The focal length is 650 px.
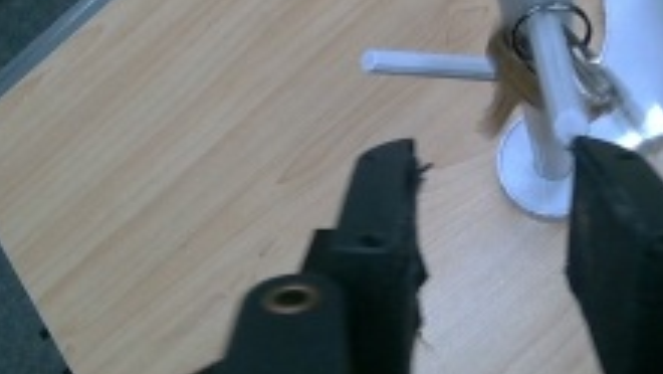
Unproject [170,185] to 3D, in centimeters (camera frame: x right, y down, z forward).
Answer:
(-9.3, -0.1, 40.3)

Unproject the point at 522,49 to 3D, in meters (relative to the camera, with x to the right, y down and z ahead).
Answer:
(0.050, -0.036, 0.165)

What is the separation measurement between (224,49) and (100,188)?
112 millimetres

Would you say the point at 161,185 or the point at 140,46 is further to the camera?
the point at 140,46

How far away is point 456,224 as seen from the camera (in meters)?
0.341

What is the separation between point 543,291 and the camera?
31.9 centimetres

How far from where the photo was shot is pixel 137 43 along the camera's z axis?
17.12 inches

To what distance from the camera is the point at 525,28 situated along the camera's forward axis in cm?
15.8

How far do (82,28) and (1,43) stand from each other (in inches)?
37.19

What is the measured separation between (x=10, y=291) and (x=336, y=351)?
4.090 feet

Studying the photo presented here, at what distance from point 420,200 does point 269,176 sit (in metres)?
0.090

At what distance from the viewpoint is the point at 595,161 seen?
0.097 meters

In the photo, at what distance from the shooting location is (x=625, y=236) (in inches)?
3.06

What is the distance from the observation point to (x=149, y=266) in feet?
1.299

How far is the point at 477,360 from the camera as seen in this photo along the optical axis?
0.323m

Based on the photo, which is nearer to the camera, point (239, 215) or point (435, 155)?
point (435, 155)

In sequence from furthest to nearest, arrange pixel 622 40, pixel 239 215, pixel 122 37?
pixel 122 37, pixel 239 215, pixel 622 40

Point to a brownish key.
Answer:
(507, 82)
